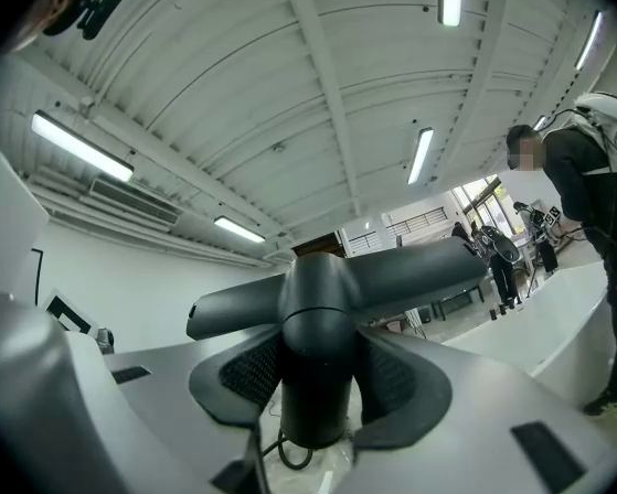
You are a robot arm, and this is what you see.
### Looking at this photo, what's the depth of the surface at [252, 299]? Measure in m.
0.131 m

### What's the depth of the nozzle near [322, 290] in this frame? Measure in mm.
108 mm

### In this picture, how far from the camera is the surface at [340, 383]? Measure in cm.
8.8 cm

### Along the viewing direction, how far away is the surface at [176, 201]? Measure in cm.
199.1 cm

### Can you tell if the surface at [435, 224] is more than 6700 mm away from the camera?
no

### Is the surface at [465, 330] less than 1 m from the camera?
no

